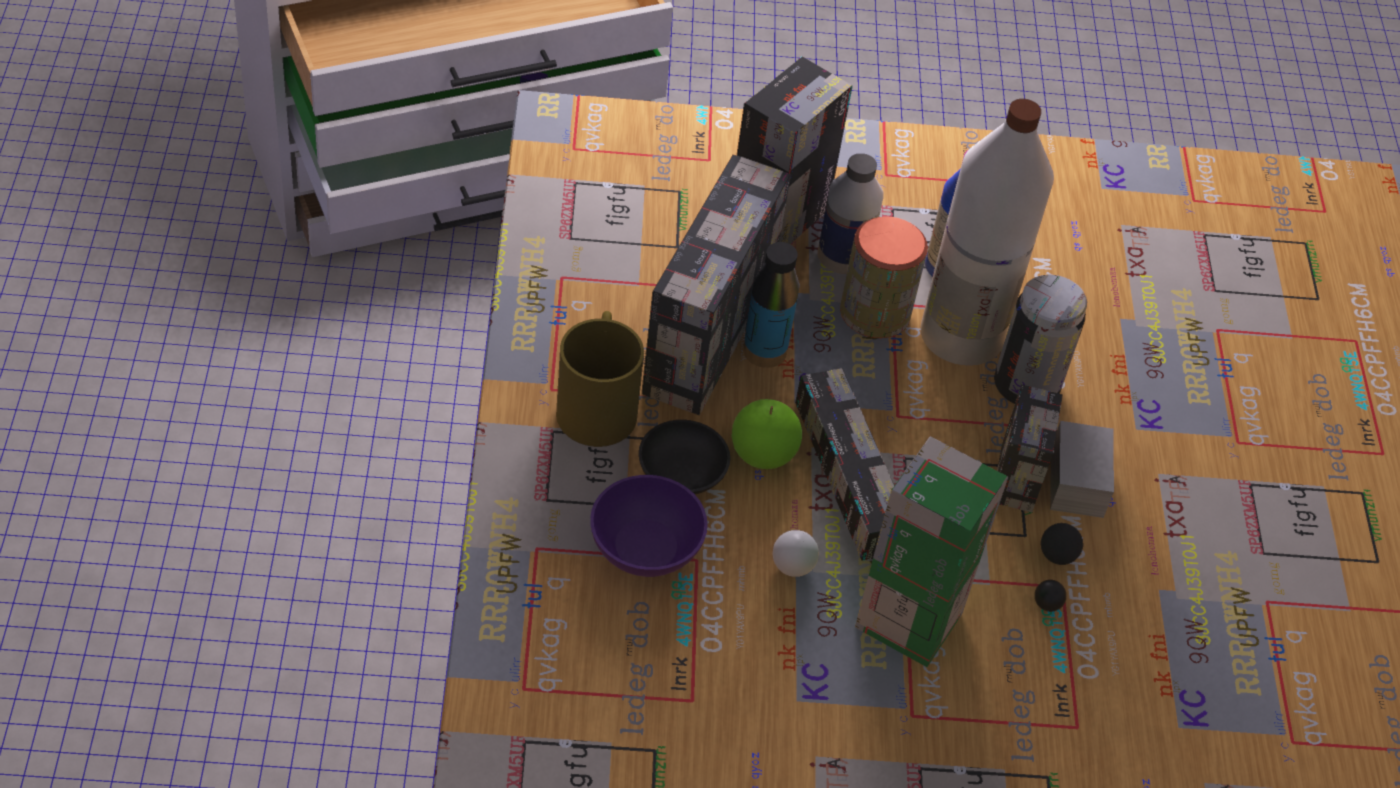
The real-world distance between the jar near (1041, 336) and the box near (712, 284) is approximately 0.33 m.
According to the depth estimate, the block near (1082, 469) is 1.99 m from the camera.
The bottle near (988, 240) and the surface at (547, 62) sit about 1.21 m from each other.
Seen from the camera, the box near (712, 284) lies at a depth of 1.95 m.
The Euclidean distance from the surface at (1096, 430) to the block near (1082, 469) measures 0.05 m.
